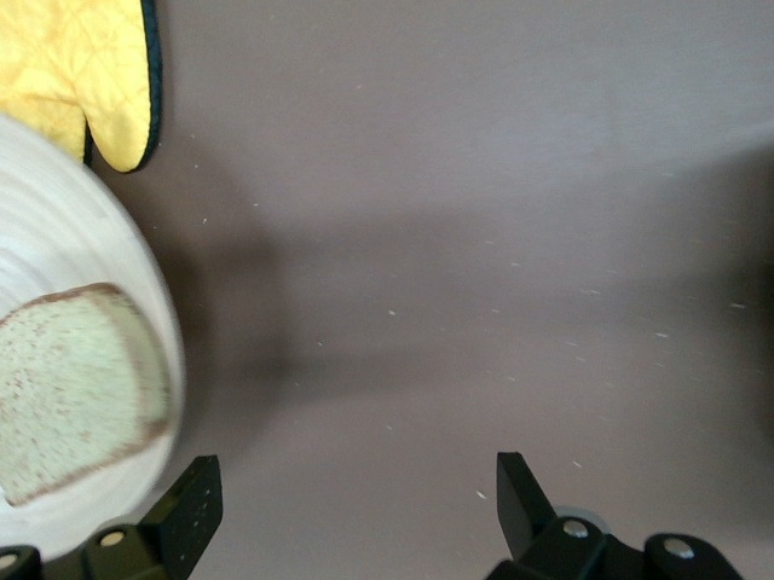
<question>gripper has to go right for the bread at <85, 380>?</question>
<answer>No</answer>
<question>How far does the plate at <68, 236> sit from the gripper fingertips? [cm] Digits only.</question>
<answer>26.6</answer>
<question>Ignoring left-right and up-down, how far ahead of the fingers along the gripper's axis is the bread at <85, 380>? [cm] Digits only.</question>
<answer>12.1</answer>
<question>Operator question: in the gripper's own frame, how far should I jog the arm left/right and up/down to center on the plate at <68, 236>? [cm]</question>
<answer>20.1 left, 8.0 up</answer>
